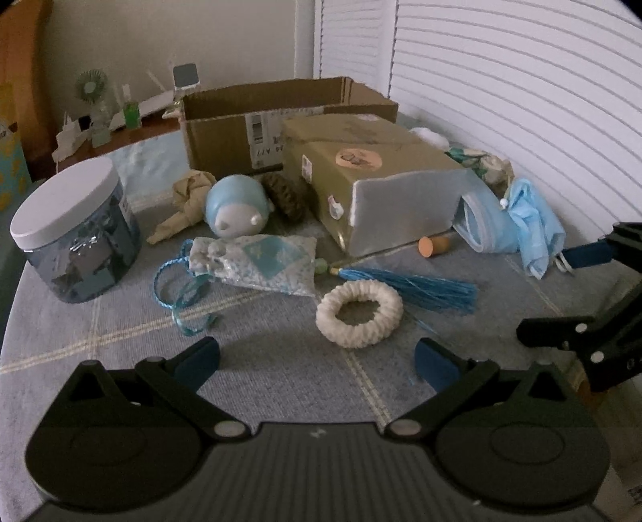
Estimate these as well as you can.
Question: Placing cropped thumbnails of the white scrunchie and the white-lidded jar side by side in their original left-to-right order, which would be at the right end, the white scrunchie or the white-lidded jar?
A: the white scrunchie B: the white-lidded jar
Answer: A: the white scrunchie

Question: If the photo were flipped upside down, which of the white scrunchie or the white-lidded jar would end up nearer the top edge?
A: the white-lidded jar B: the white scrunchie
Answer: B: the white scrunchie

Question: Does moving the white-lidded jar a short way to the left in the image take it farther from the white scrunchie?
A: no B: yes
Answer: B: yes

